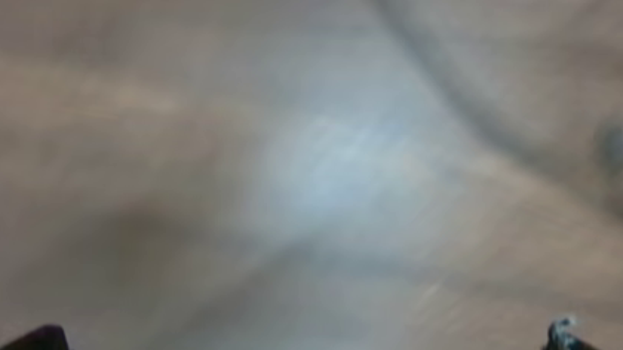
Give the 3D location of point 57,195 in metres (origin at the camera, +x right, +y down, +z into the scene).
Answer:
(-0.138, 0.011, 0.260)

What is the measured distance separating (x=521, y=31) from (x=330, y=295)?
0.201 m

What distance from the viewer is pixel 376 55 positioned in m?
0.288

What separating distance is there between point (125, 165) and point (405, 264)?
0.170 metres

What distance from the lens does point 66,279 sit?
0.848 feet

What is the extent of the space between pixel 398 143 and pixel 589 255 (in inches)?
5.61

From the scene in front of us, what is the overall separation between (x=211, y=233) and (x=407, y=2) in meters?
0.179

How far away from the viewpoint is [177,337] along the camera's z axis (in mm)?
265

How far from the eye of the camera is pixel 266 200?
27.5 cm

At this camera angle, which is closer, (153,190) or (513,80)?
(153,190)

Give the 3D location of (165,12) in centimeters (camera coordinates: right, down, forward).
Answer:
(-8.2, -9.1, 27.2)

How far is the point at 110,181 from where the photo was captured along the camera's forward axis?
0.264 meters

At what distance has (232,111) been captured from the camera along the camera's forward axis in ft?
0.901

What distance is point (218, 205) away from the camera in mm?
271

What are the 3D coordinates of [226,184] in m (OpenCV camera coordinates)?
(-0.048, 0.006, 0.272)

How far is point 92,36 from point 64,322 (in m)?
0.157

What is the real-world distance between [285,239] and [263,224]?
15 millimetres

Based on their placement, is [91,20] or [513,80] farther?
[513,80]

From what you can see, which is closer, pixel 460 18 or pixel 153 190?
pixel 153 190

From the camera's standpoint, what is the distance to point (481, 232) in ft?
0.957

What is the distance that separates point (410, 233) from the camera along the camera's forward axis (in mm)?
286
